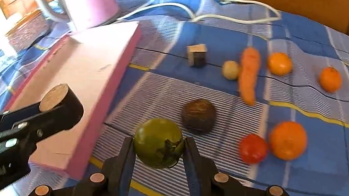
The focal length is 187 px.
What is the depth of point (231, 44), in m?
0.294
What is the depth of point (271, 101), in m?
0.210
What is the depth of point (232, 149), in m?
0.175
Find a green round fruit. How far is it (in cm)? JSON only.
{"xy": [158, 142], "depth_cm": 10.4}
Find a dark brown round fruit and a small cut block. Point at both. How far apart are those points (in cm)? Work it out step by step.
Dark brown round fruit: pixel (199, 116), depth ~ 18.8 cm
Small cut block: pixel (197, 54), depth ~ 25.8 cm
Gap in the image plane ~ 7.9 cm
Depth gap = 25.8 - 18.8 = 7.0 cm
Straight-line distance = sqrt(gap in the image plane**2 + depth gap**2) = sqrt(7.9**2 + 7.0**2) = 10.6 cm
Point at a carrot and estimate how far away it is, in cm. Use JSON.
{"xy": [249, 75], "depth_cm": 22.4}
